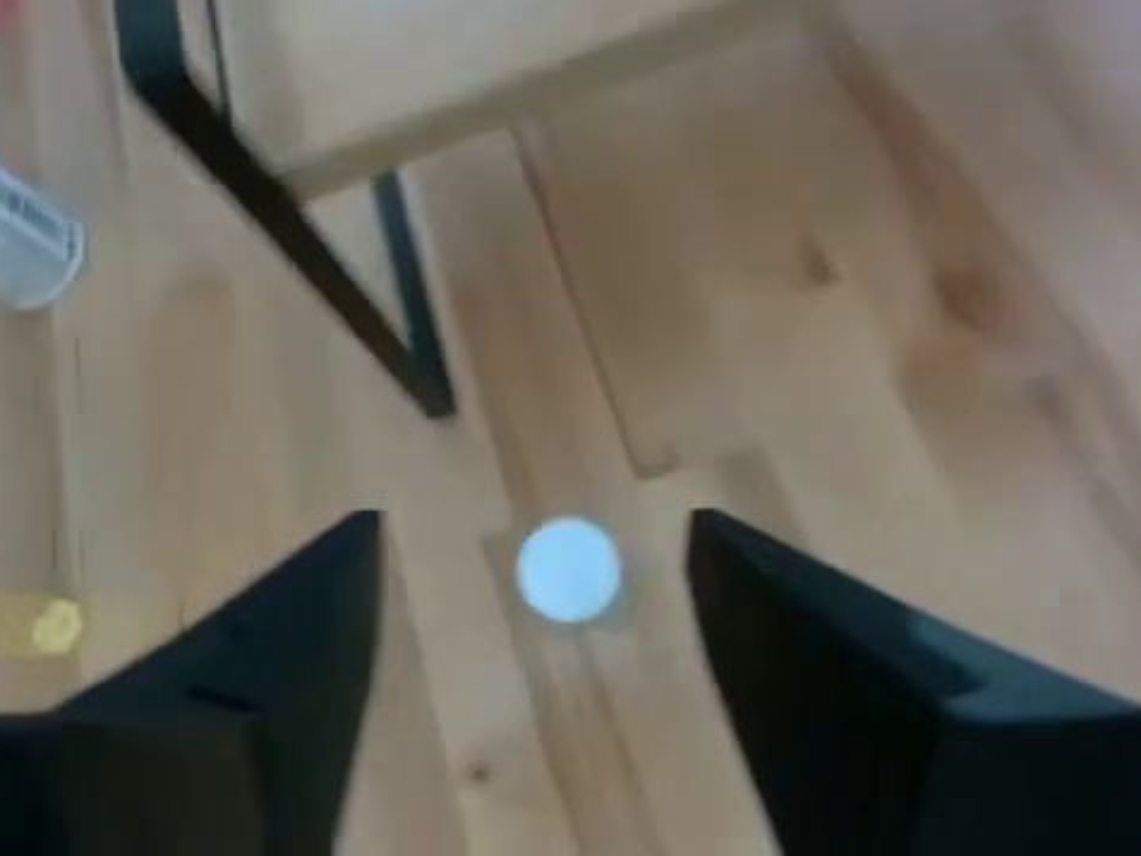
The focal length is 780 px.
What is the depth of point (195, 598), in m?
0.293
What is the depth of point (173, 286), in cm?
33.7
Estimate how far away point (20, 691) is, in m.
0.303
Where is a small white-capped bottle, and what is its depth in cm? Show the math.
Pixel: (566, 571)
Edges: (569, 516), (569, 624)
Size in pixels = 624 − 516 = 108 px
Physical size ≈ 2.7 cm
Depth = focal length × physical size / size in pixels = 780 × 2.7 / 108 = 19.5 cm
